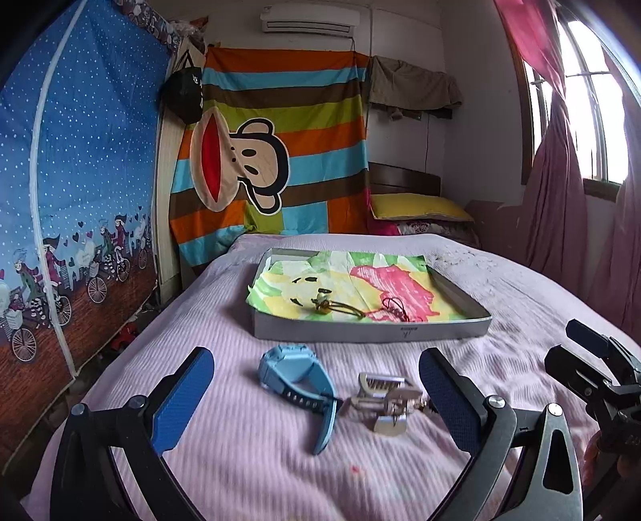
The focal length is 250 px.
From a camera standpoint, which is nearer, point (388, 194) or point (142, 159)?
point (142, 159)

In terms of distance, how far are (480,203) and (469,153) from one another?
1.375 feet

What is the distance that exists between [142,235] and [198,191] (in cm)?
47.7

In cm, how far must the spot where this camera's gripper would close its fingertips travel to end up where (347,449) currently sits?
9.4

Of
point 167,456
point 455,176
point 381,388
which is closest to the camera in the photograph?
point 167,456

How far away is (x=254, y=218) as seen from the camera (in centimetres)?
135.6

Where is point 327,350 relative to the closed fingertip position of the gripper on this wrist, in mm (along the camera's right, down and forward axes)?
(12, 44, 137)

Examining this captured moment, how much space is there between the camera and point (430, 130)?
1602 mm

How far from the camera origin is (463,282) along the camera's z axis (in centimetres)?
46.5

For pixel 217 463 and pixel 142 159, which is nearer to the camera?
pixel 217 463

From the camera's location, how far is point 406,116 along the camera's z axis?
61.50 inches

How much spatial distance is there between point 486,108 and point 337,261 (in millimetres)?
1700

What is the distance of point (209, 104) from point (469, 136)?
1.82 metres

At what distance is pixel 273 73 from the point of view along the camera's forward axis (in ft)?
4.24

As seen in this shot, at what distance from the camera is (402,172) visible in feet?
5.54

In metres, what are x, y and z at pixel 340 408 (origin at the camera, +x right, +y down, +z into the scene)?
(0.020, 0.112, 0.193)

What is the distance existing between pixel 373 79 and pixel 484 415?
6.792 feet

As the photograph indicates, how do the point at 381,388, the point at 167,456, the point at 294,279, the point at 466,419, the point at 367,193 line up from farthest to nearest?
1. the point at 367,193
2. the point at 294,279
3. the point at 381,388
4. the point at 167,456
5. the point at 466,419

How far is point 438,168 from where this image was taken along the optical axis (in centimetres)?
169.9

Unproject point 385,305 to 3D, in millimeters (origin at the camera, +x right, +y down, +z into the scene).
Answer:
(106, 41, 372)

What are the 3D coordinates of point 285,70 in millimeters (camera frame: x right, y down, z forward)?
(-226, -1515, 1304)

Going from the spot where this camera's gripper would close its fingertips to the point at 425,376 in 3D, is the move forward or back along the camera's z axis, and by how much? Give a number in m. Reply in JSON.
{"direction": "back", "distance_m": 0.031}

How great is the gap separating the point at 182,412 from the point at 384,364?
0.771 feet

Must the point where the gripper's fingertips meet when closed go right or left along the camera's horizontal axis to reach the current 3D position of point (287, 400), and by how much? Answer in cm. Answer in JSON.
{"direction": "left", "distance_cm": 2.4}

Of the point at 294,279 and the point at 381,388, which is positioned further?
the point at 294,279

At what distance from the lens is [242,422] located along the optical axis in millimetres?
151

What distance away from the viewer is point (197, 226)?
1257 mm
